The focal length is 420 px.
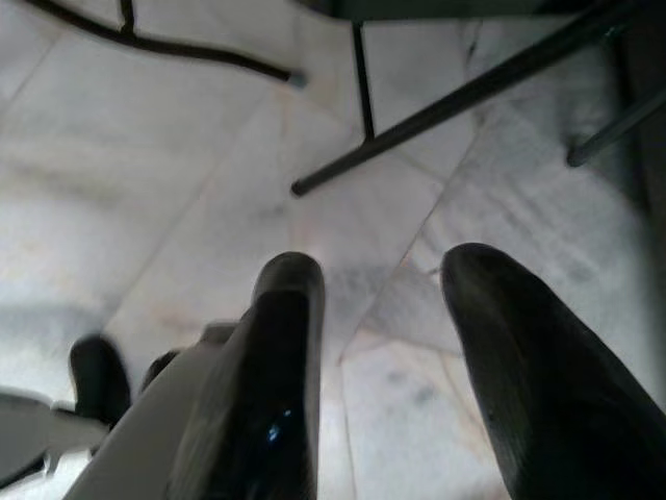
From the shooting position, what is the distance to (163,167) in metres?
0.633

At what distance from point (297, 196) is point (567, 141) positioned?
0.449 m

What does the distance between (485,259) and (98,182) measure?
67.1 cm

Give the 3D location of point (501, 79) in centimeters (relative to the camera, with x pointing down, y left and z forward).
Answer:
(-13.5, -13.6, 34.0)

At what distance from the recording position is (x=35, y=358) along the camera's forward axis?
61.7 cm

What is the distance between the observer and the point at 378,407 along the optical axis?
643mm

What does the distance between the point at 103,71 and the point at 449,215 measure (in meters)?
0.577

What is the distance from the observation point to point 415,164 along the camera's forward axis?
2.191 feet

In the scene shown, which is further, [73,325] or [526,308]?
[73,325]

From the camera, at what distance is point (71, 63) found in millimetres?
638

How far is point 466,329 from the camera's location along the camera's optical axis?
0.088 metres

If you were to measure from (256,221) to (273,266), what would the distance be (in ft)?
1.851

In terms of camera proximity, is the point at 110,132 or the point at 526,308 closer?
the point at 526,308

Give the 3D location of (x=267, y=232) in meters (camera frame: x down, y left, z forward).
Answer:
(-0.020, 0.100, 0.648)

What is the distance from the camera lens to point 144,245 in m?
0.630

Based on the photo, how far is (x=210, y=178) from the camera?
0.636 metres

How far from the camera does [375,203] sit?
664 millimetres

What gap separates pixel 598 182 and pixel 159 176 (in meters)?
0.694

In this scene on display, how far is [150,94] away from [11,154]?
226 mm

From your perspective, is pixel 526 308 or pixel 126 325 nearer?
pixel 526 308

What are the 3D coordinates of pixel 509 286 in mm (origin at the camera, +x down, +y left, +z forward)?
(7, -32, 76)
